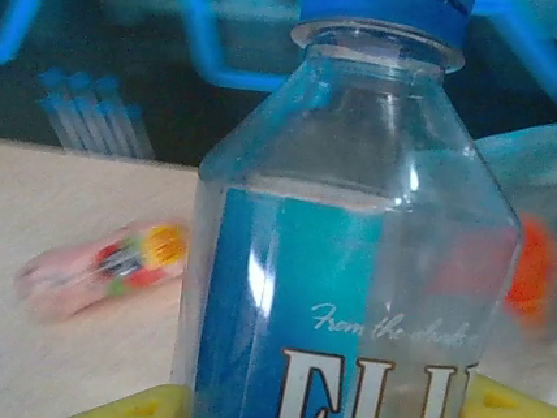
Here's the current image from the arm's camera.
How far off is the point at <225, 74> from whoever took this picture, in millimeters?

545 millimeters.

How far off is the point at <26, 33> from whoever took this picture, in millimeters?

576 millimeters.

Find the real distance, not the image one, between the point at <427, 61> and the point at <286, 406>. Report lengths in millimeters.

58 millimeters.

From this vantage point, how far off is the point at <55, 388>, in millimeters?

504 millimeters.

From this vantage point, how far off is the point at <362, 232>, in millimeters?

67 millimeters.

